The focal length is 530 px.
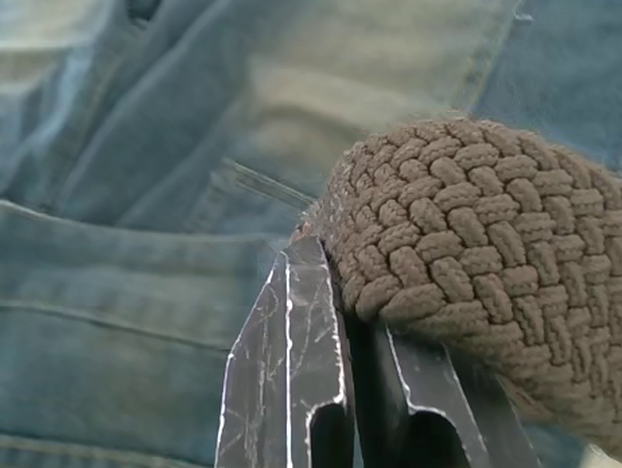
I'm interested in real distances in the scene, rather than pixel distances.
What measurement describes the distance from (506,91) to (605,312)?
152 millimetres

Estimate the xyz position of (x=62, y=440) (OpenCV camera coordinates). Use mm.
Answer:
(-84, 70, 182)

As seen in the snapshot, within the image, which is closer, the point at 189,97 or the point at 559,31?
the point at 559,31

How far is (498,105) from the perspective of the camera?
0.204 meters

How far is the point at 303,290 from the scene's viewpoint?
0.073 metres

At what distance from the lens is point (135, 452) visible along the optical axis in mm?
178

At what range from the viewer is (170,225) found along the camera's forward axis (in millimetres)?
227

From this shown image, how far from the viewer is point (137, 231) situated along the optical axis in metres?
0.229

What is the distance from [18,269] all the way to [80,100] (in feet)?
0.322

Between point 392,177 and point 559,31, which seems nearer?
point 392,177

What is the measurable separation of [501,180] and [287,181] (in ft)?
0.484

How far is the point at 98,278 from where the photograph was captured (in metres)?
0.211

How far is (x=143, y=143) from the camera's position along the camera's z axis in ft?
0.808

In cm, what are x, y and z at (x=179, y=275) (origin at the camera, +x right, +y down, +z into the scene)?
(-5.1, 1.6, 20.5)

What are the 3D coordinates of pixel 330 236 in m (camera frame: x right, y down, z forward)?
(0.003, 0.000, 0.087)

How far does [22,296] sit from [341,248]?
0.179 metres

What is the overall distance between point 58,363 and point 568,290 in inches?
7.13

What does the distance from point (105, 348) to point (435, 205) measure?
0.522 feet

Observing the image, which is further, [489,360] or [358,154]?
[358,154]

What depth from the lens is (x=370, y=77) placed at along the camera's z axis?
0.227m

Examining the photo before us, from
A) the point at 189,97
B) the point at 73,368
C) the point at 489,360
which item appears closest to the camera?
the point at 489,360

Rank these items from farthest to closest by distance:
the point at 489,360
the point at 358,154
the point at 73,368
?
the point at 73,368
the point at 358,154
the point at 489,360

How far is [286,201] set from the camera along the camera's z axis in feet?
0.704
